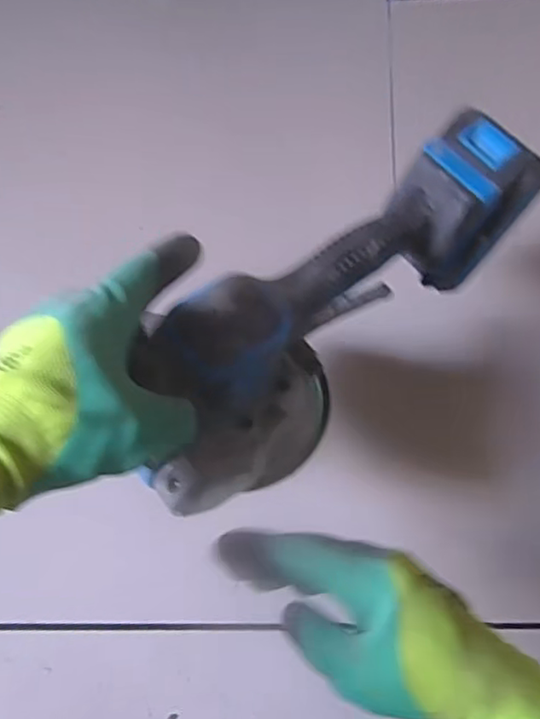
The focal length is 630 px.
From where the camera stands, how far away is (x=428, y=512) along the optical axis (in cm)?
56.7

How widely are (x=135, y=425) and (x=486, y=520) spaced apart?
39.9cm

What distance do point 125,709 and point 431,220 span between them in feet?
1.475

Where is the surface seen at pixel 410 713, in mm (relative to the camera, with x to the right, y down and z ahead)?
(69, 174, 298)

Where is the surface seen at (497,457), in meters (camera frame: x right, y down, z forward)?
(0.206, 0.091, 0.561)

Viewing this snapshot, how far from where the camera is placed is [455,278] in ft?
1.421

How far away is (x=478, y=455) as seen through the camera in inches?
22.16

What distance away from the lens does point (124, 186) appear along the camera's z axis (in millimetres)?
694

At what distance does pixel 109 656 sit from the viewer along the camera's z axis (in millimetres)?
516

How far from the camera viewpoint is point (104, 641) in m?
0.521

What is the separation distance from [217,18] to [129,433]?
1.686 ft

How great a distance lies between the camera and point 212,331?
34.6 cm

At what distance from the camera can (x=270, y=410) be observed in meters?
0.394

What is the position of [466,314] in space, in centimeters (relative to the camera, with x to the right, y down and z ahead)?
(17.1, -3.6, 54.5)

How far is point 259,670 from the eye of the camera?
0.513 meters
